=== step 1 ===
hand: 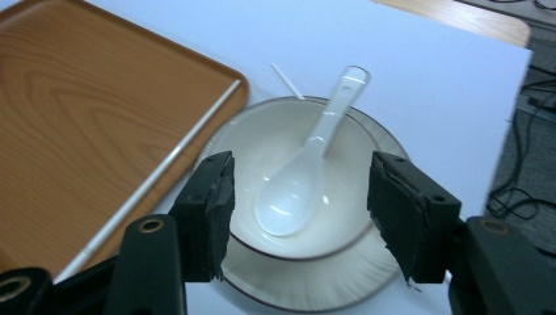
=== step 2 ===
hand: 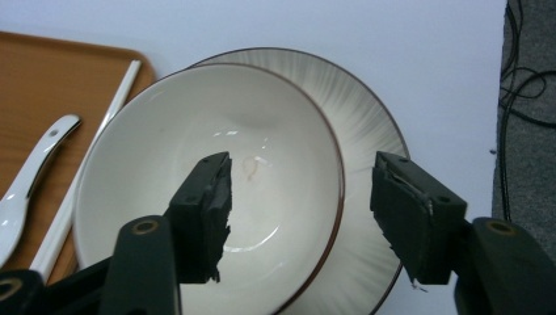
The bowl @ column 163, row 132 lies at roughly 15.6 cm from the camera.
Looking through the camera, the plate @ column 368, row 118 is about 16.7 cm away.
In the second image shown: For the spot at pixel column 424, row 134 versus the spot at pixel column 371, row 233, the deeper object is the spot at pixel column 424, row 134.
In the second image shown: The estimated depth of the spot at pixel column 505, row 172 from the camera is 76.8 cm.
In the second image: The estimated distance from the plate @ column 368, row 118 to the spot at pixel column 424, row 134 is 4.5 cm.
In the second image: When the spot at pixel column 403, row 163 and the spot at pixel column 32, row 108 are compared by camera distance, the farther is the spot at pixel column 32, row 108.
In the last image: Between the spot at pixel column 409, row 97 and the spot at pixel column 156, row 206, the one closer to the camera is the spot at pixel column 156, row 206.
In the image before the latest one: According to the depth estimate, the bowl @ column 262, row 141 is 23.2 cm from the camera.
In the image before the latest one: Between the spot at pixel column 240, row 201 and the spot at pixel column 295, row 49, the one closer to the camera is the spot at pixel column 240, row 201.
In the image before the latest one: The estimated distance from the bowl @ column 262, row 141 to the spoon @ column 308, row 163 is 4.3 cm.
